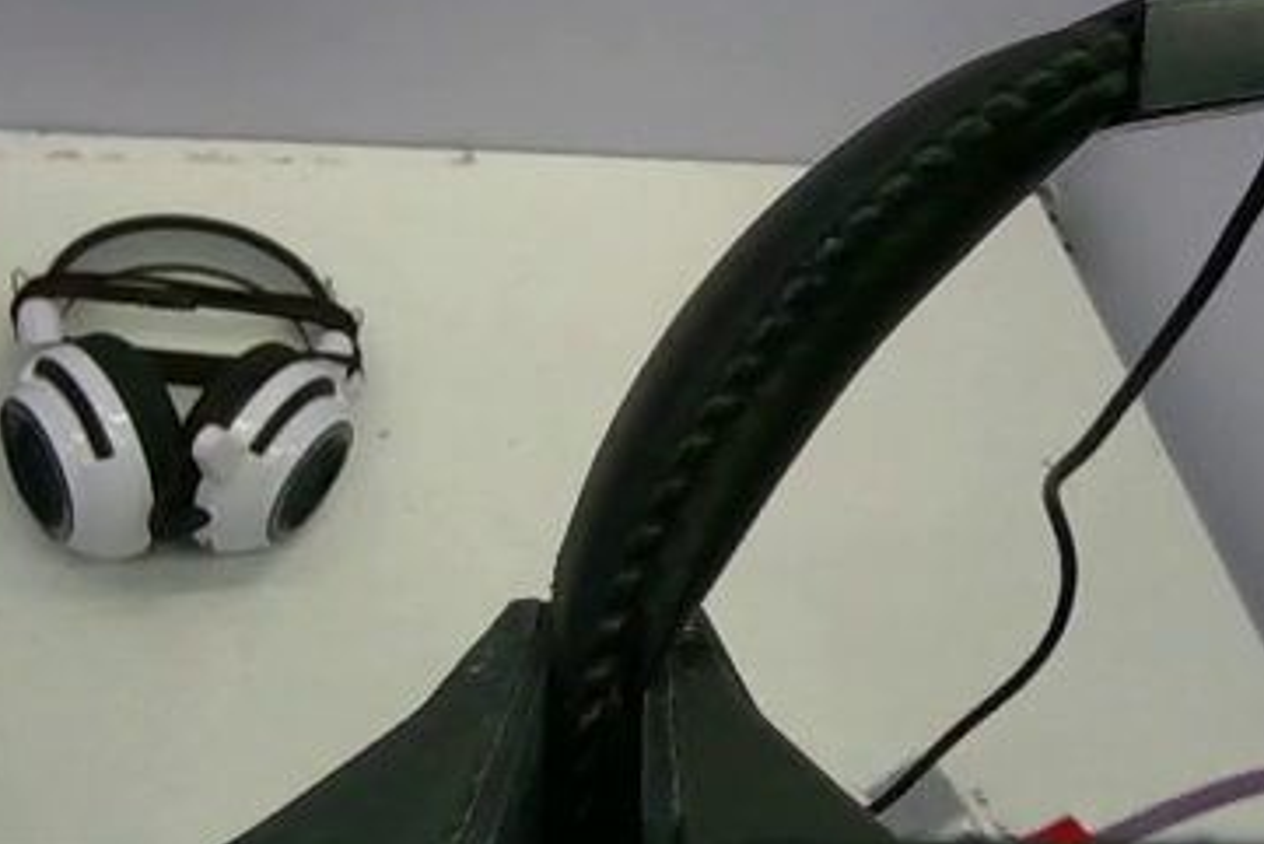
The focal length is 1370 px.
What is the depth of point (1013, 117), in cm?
11.6
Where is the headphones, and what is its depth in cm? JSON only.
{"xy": [113, 478], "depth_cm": 56.6}
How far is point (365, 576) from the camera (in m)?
0.673
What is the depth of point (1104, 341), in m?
0.969
